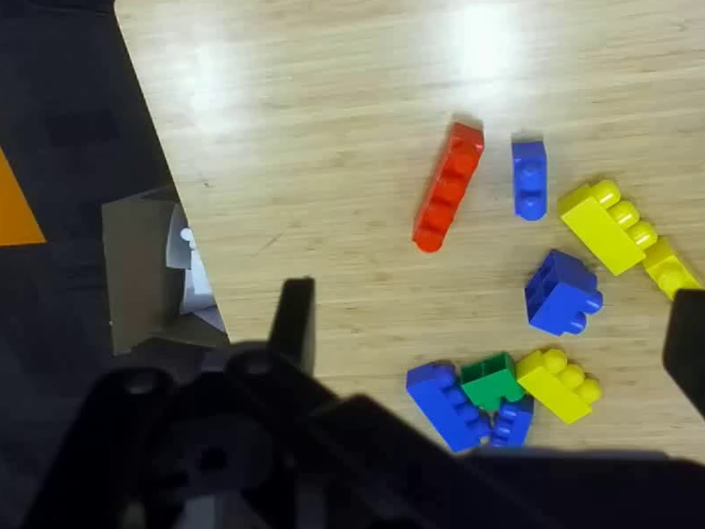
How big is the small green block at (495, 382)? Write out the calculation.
Physical span ~ 6.4 cm
Endpoints: (467, 394), (514, 375)
Span in pixels = sqrt((514 - 467)**2 + (394 - 375)**2) = 51 px
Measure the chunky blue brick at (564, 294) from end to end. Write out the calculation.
Physical span ~ 8.1 cm
Endpoints: (541, 329), (584, 266)
Span in pixels = sqrt((584 - 541)**2 + (329 - 266)**2) = 76 px
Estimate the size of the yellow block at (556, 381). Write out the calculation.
Physical span ~ 10.5 cm
Endpoints: (527, 355), (589, 411)
Span in pixels = sqrt((589 - 527)**2 + (411 - 355)**2) = 84 px
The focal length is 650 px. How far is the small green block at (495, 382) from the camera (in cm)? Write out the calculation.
Depth = focal length * physical span / span in pixels = 650 * 6.4 / 51 = 81.6 cm
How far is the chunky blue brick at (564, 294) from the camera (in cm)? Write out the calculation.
Depth = focal length * physical span / span in pixels = 650 * 8.1 / 76 = 69.3 cm
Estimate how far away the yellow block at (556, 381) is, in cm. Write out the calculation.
Depth = focal length * physical span / span in pixels = 650 * 10.5 / 84 = 81.2 cm
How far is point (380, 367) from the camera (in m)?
0.86
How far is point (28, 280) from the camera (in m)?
2.10
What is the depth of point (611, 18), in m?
0.59
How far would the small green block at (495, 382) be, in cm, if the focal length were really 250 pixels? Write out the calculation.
Depth = focal length * physical span / span in pixels = 250 * 6.4 / 51 = 31.4 cm
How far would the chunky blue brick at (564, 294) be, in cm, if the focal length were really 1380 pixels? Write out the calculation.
Depth = focal length * physical span / span in pixels = 1380 * 8.1 / 76 = 147.1 cm
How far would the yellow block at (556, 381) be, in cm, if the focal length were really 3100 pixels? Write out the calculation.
Depth = focal length * physical span / span in pixels = 3100 * 10.5 / 84 = 387.5 cm
